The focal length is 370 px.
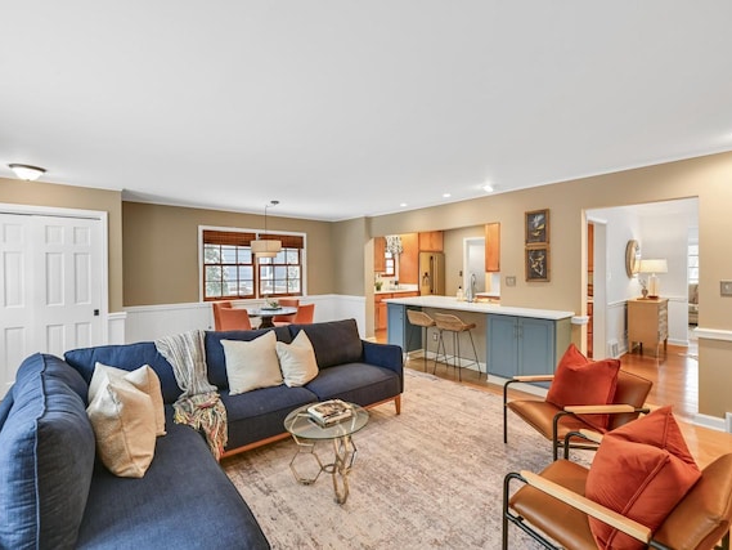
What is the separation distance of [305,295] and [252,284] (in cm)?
111

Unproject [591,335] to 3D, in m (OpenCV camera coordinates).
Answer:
(3.25, 0.87, 5.38)

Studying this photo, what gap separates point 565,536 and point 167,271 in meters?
5.97

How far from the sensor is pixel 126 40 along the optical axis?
164cm

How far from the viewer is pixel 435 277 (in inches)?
339

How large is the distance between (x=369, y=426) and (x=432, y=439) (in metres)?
0.57

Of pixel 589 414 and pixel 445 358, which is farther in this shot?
pixel 445 358

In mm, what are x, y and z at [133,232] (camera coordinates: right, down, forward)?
(-3497, -637, 5455)

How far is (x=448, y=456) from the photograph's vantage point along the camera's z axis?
277cm

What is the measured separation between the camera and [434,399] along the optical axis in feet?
13.0

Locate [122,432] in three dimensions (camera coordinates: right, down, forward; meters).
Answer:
(-1.17, 0.75, 1.75)

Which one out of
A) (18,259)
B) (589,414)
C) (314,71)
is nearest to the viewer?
(314,71)

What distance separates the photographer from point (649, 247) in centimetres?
689

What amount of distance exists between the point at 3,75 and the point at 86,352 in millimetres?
1699

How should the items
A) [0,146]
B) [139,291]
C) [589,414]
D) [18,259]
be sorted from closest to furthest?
[589,414] → [0,146] → [18,259] → [139,291]

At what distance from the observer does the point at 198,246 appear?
20.1 ft

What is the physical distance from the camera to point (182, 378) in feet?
8.96

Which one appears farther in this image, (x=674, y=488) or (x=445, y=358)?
(x=445, y=358)

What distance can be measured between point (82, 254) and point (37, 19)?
356 cm

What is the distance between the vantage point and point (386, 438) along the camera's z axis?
3.06 m

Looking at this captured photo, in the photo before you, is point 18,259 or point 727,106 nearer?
point 727,106

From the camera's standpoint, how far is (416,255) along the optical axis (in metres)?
8.45

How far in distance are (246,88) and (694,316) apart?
919 cm
